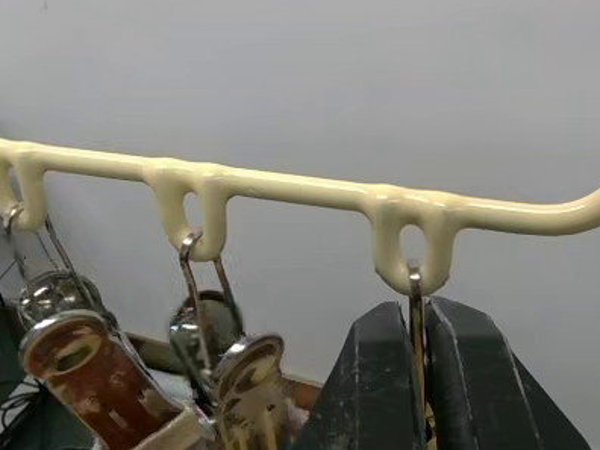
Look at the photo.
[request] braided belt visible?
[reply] no
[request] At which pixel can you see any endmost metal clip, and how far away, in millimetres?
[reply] (417, 294), 101 millimeters
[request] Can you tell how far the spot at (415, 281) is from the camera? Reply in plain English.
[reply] Its depth is about 103 millimeters.
